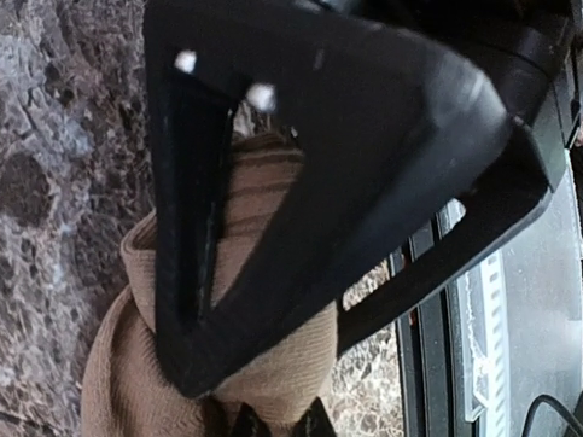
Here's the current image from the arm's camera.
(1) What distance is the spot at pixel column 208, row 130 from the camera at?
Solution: 76 mm
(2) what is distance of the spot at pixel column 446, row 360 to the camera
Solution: 192 mm
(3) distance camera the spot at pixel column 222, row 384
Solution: 81 mm
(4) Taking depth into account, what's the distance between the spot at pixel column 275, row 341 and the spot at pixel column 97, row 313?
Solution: 47 mm
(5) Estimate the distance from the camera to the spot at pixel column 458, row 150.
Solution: 40 mm
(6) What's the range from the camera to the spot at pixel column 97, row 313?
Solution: 86 mm
